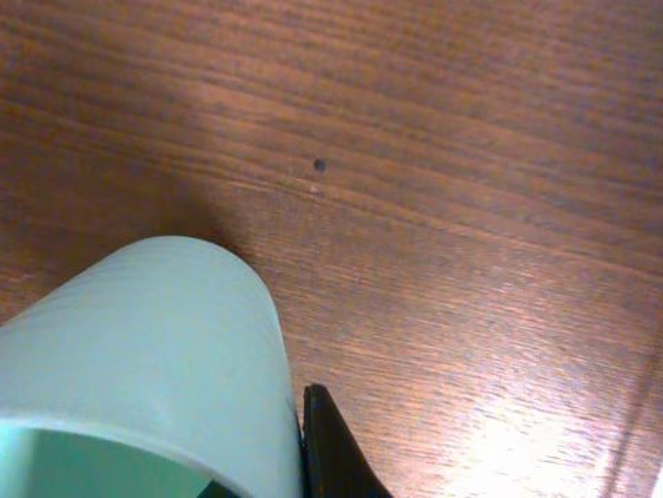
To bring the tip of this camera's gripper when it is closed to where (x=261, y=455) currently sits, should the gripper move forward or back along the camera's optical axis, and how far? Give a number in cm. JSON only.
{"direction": "back", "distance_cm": 3.1}

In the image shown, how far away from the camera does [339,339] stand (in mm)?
151

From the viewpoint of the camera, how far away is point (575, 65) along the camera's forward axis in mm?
142

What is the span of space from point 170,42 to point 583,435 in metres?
0.190

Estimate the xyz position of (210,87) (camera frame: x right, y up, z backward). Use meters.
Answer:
(-0.037, 0.050, -0.135)

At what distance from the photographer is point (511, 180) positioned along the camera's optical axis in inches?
5.76

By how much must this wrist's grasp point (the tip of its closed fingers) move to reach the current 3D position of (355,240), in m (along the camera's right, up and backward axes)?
(0.015, 0.037, -0.051)

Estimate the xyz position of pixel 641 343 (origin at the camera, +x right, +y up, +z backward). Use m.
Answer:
(0.105, -0.032, -0.158)

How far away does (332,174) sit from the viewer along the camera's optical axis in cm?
14.2

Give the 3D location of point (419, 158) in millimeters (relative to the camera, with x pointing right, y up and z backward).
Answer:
(27, 28, -143)

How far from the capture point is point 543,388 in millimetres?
159

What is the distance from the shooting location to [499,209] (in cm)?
14.8

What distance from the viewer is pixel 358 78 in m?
0.138

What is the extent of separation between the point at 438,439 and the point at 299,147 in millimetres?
111

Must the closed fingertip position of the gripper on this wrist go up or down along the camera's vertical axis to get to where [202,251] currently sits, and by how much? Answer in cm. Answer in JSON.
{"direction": "up", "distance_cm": 3.3}

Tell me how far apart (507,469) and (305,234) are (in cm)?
11.1

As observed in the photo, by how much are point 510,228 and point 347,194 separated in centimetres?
5.4

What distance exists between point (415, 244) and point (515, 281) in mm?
36

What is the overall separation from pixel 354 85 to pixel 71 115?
8.9 cm

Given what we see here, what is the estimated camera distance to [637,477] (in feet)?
0.544

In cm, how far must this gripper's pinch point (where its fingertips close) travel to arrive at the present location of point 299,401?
6.2

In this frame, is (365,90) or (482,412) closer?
(365,90)

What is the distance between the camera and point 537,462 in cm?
16.3
